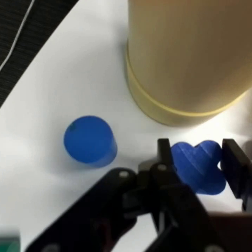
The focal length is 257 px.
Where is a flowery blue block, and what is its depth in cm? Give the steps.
Location: (198, 171)
Edge pixels: (195, 146), (202, 194)
Apparent size = sqrt((202 - 195)^2 + (194 - 146)^2) = 49 px
True size ≈ 3.2 cm
Depth = focal length * true size / apparent size = 257 * 3.2 / 49 = 16.8 cm
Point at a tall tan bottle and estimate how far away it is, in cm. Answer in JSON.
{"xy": [181, 70], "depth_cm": 12.0}
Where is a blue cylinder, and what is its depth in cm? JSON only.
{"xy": [87, 140], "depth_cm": 14.8}
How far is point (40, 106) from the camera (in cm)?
21.9
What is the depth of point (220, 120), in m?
0.229
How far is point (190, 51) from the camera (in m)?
0.102
